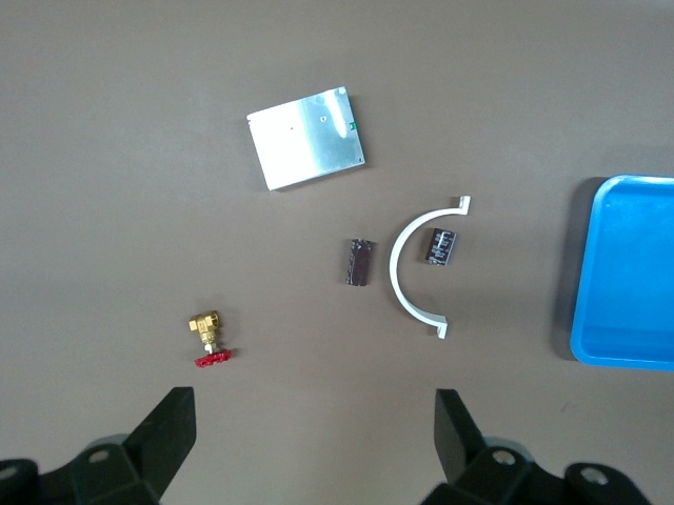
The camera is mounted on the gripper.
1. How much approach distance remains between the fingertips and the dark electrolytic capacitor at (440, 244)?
38.7 centimetres
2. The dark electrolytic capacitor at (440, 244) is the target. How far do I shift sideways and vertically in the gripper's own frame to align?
right by 14.4 centimetres, up by 4.5 centimetres
